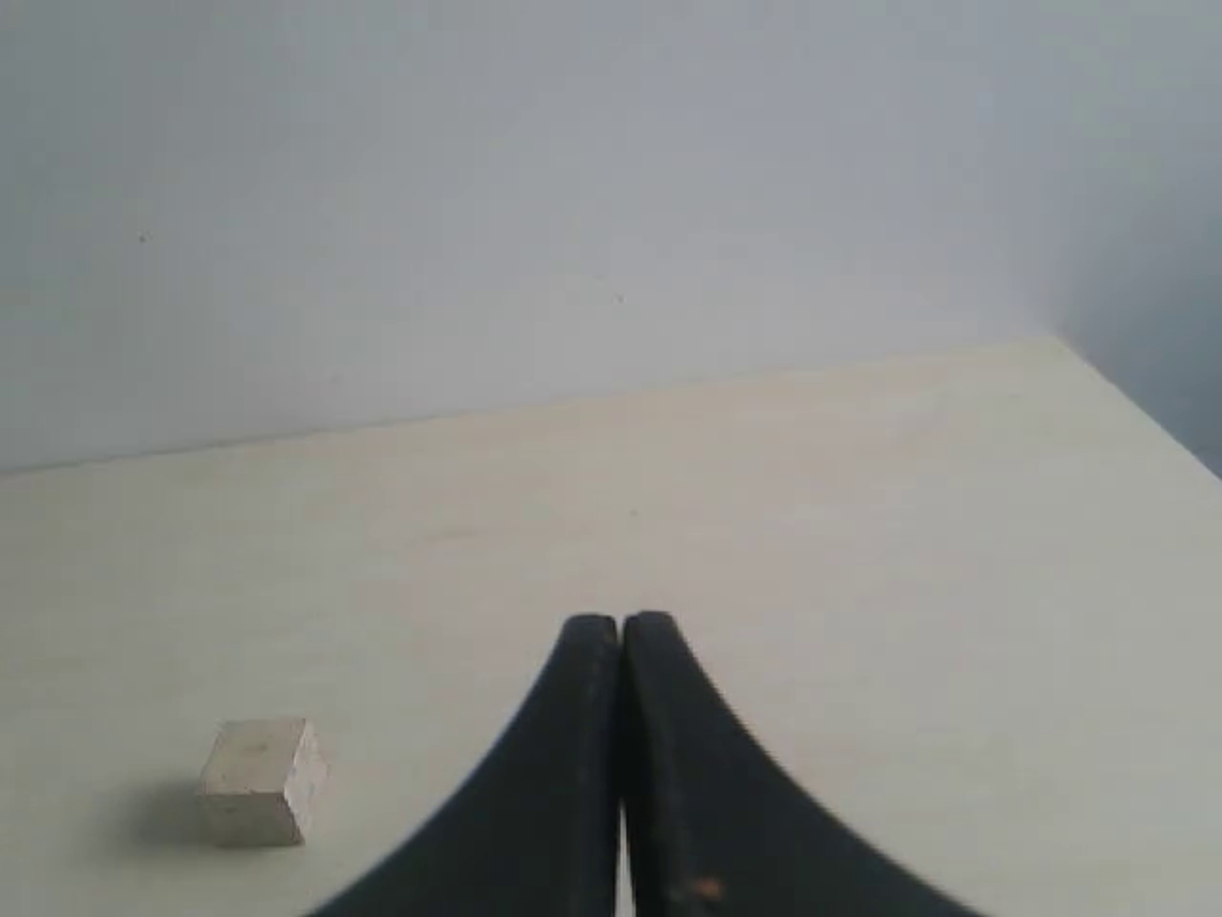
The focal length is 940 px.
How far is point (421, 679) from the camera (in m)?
0.48
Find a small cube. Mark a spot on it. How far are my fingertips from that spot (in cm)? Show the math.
Where the fingertips would meet: at (620, 685), depth ≈ 12.0 cm
Small cube: at (264, 772), depth ≈ 40.1 cm
Forward = object depth - fingertip depth = 40.1 - 12.0 = 28.1 cm
Right of the fingertips ≈ -14.7 cm
Down from the fingertips ≈ 11.5 cm
Total distance = sqrt(forward^2 + right^2 + down^2) = sqrt(28.1^2 + (-14.7)^2 + 11.5^2) = 33.7 cm
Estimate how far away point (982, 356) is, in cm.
70.1
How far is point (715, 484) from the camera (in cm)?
59.9
